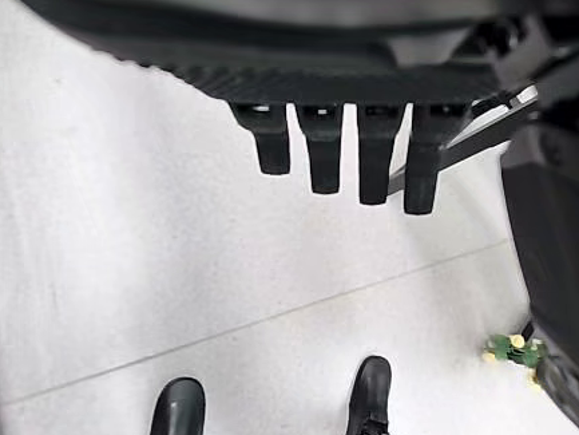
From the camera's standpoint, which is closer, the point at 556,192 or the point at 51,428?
the point at 556,192

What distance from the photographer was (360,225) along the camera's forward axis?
70.6cm

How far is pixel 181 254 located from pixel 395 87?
58.2 centimetres

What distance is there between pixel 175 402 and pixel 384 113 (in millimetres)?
556

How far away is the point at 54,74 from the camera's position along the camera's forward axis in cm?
63.3

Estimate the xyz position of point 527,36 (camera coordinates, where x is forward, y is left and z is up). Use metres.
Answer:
(0.052, -0.032, 0.024)

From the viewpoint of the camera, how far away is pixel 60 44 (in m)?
0.644

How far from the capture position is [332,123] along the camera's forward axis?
5.15 inches

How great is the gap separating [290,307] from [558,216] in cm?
60.5

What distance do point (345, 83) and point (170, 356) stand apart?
589 millimetres

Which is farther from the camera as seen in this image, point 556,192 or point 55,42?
point 55,42

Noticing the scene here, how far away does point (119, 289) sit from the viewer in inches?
23.58

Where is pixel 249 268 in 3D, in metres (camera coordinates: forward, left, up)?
(0.644, 0.061, -0.079)

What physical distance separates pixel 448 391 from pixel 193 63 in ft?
2.500

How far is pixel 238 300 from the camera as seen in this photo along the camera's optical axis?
24.87 inches

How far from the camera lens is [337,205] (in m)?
0.703

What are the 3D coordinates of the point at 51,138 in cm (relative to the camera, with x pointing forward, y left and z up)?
(61.7, 32.4, 10.8)

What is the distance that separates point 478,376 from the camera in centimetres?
70.9

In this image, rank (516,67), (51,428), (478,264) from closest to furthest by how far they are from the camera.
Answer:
1. (516,67)
2. (51,428)
3. (478,264)

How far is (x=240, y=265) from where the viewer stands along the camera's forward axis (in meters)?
0.641

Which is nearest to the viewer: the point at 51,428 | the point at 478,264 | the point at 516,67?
the point at 516,67

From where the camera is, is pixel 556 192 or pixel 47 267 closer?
pixel 556 192

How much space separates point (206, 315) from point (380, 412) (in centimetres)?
31.4
